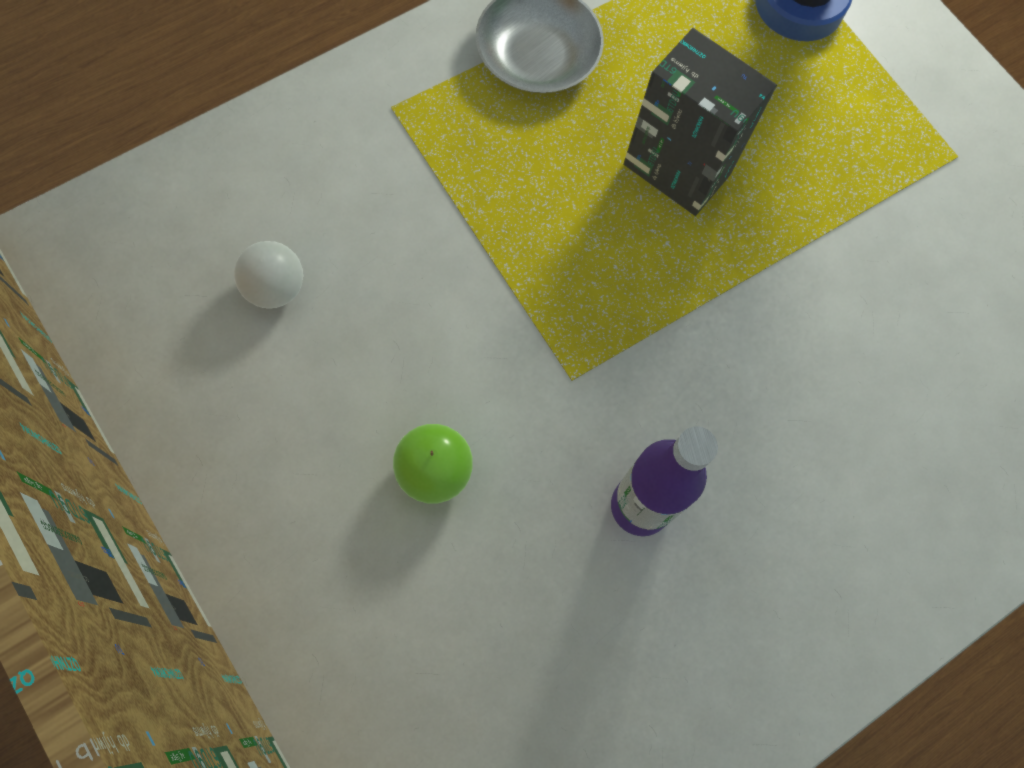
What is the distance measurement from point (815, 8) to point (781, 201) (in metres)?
0.237

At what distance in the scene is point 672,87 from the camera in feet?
2.915

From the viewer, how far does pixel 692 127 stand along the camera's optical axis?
0.915 m

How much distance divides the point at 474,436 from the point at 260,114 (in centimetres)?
43.3

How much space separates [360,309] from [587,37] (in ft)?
1.344

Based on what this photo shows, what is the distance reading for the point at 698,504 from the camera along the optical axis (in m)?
0.933

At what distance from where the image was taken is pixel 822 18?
3.543ft

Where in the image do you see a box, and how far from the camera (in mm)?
(696,120), 903 mm

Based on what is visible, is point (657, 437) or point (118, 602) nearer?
point (118, 602)

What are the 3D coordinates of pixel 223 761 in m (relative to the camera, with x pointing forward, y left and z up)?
(0.644, 0.195, -0.255)

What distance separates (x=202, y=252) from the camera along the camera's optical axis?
989 millimetres

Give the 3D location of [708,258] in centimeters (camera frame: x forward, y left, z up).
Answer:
(101.5, -20.9, 13.4)

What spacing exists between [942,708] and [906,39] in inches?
47.94

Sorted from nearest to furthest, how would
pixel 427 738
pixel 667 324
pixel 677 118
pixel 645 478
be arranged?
pixel 645 478 < pixel 427 738 < pixel 677 118 < pixel 667 324

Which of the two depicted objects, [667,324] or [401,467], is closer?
[401,467]

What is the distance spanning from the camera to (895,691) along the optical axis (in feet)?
2.911

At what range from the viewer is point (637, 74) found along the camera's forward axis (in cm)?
108.4

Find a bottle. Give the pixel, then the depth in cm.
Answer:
(663,482), 76.6 cm

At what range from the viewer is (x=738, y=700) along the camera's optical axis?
2.878 ft
